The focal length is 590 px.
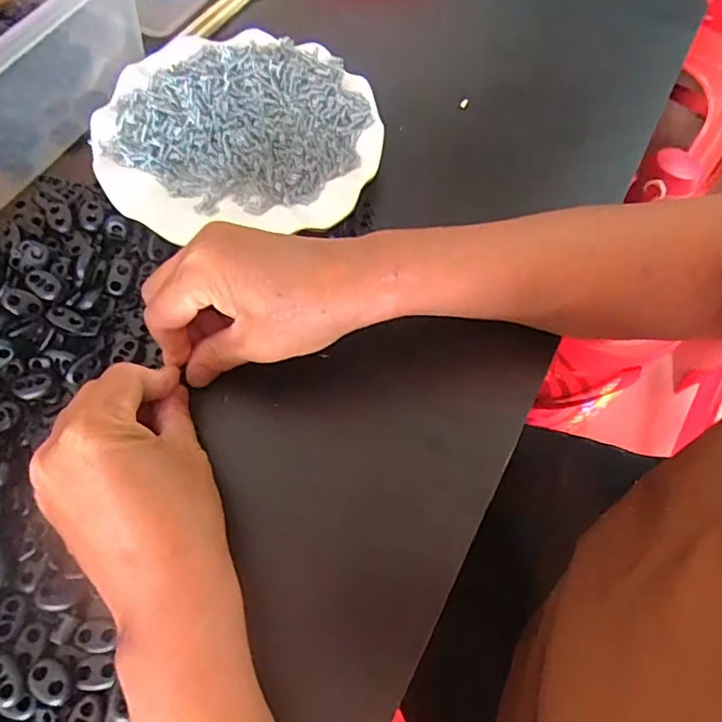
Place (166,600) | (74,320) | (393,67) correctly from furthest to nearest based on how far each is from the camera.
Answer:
(393,67) > (74,320) > (166,600)

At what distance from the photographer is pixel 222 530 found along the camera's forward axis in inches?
10.23

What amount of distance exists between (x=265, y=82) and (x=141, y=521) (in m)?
0.303

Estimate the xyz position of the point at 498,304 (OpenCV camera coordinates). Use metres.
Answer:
(0.072, -0.029, 0.311)

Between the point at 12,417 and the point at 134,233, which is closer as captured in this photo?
the point at 12,417

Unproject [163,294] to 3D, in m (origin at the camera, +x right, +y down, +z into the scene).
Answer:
(-0.097, -0.033, 0.291)

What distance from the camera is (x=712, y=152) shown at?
1.201 metres

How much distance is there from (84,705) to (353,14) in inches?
23.32

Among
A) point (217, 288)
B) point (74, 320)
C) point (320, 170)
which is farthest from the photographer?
point (320, 170)

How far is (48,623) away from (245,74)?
349 millimetres

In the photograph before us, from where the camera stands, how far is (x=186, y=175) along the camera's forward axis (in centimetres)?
39.4

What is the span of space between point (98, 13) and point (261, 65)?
15.4 cm

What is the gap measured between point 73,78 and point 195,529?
1.193ft

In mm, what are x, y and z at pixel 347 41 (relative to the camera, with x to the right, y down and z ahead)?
(-13, -314, 583)

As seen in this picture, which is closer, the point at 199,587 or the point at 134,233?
the point at 199,587

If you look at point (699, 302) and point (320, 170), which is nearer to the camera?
point (699, 302)

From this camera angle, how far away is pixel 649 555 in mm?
318

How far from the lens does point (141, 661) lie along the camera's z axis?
225mm

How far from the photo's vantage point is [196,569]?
0.241 meters

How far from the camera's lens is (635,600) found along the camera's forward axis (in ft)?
0.994

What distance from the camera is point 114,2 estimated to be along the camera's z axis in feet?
1.477

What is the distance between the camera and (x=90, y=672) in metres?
0.265

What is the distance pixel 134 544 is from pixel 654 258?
281mm
